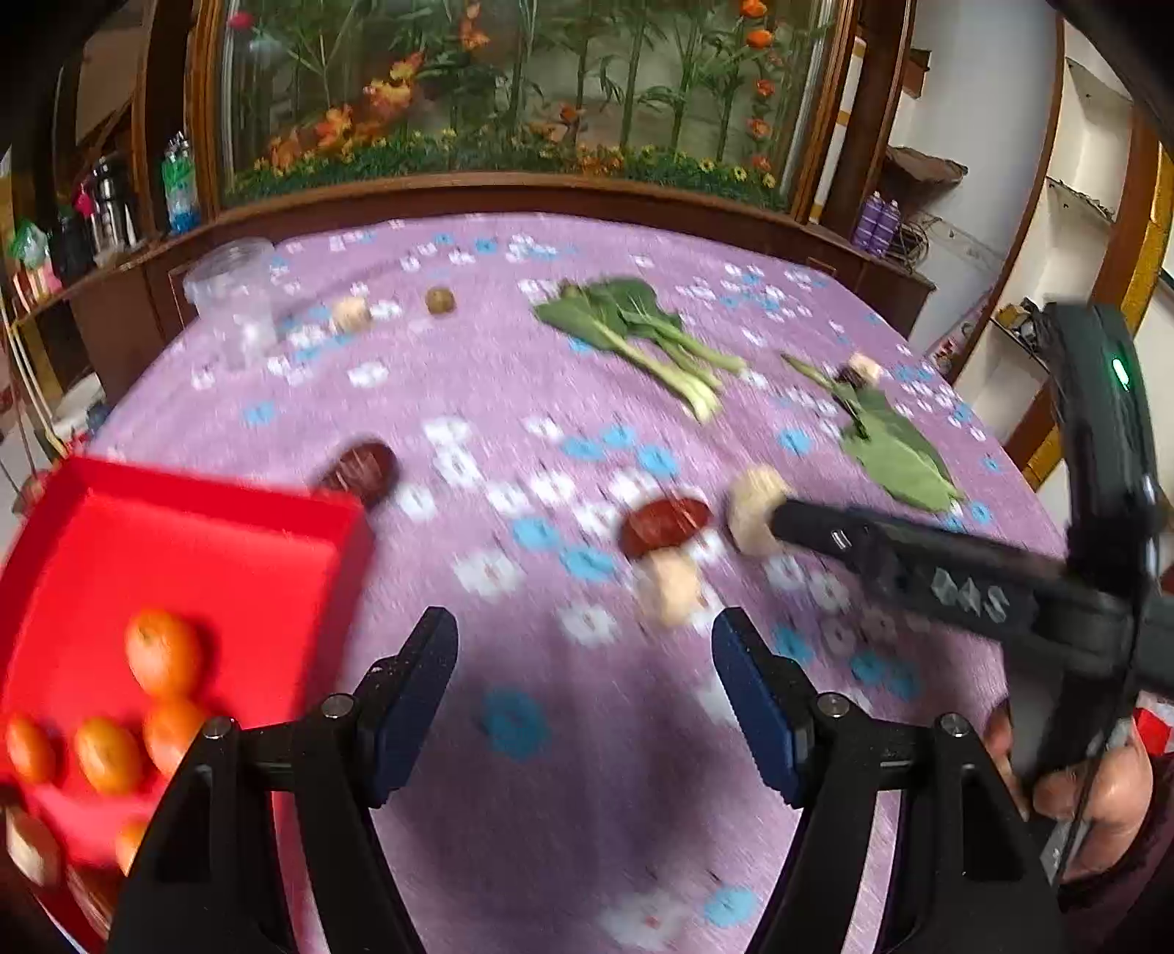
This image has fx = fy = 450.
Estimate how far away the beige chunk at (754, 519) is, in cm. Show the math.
Physical size ≈ 4.3 cm
Opposite edges: (749, 555), (764, 465)
Apparent size = √((764 − 749)² + (555 − 465)²) = 91 px
Distance = focal length × physical size ÷ apparent size = 450 × 4.3 ÷ 91 = 21.3 cm
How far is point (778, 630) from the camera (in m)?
0.181
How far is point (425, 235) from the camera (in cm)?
45.7
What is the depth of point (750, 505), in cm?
19.1
